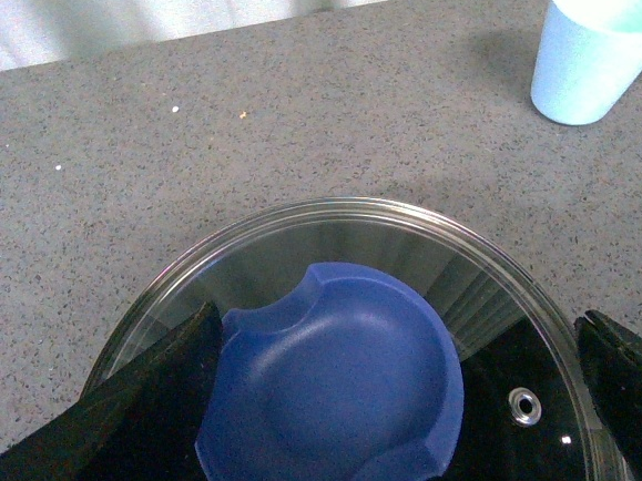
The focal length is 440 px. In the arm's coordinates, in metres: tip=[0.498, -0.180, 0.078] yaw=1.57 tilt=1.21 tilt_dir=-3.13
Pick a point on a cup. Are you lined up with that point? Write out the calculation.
Cup: pixel (612, 13)
Going straight down, the gripper lands at: (390, 334)
Gap right in the image ≈ 0.163 m
Gap up in the image ≈ 0.254 m
Image right, in the arm's axes = (cos(yaw), sin(yaw)) = (cos(1.57), sin(1.57)) = (0.001, 1.000)
Image up, in the arm's axes = (-sin(yaw), cos(yaw)) = (-1.000, 0.001)
Move = gap right × image right + gap up × image up = 0.163 × (0.001, 1.000) + 0.254 × (-1.000, 0.001) = (-0.254, 0.163) m
New position = tip + move = (0.498, -0.180) + (-0.254, 0.163) = (0.244, -0.017) m
Length of the move = √((-0.254)² + 0.163²) = 0.302 m
Lined up (within 0.02 m)? 0.302 ≥ 0.02, so no
